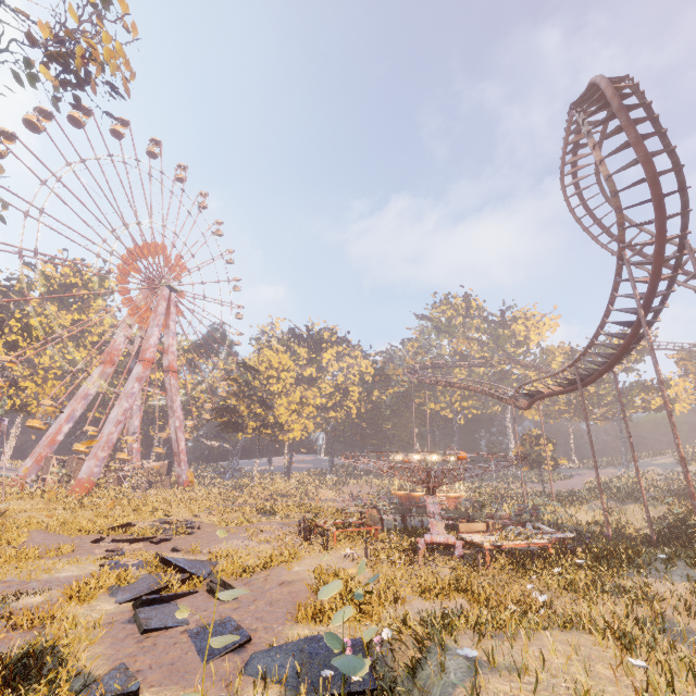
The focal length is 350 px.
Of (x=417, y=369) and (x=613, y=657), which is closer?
(x=613, y=657)

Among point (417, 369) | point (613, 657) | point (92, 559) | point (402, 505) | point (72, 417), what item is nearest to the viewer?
point (613, 657)

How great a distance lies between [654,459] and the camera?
182 ft

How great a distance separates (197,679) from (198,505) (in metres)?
25.0

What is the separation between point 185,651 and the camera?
22.4ft

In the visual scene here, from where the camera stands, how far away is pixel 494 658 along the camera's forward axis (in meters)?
4.78

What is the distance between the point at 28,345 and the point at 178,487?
82.3 ft

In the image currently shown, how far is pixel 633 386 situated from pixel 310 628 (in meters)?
58.2

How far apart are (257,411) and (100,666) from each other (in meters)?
39.0

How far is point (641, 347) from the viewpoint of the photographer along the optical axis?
51.0 meters

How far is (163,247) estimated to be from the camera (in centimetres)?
4981

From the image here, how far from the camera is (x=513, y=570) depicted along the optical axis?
39.1ft

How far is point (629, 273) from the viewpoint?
14.8 meters

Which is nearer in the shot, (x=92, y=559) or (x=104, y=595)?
(x=104, y=595)

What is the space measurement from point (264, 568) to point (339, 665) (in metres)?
11.1

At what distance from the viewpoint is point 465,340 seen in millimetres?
72625

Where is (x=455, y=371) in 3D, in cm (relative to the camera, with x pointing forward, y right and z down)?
(7481, 2303, 503)

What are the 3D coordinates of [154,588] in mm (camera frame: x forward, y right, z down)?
(9688, -5374, 6706)

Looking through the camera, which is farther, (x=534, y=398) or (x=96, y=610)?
(x=534, y=398)

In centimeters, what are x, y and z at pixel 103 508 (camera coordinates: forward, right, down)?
(2567, -1801, 1183)

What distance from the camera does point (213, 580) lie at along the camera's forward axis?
10836mm

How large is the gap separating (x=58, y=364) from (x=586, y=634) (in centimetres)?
7674

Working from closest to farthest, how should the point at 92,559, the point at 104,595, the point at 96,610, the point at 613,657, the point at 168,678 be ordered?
the point at 613,657 → the point at 168,678 → the point at 96,610 → the point at 104,595 → the point at 92,559
